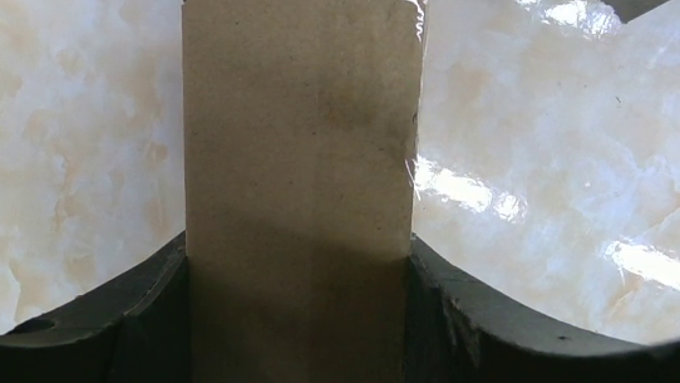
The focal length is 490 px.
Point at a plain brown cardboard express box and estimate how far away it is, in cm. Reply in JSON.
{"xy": [302, 64], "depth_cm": 10.2}
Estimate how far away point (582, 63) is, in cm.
19.0
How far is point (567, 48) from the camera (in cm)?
18.9
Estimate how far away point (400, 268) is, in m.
0.11
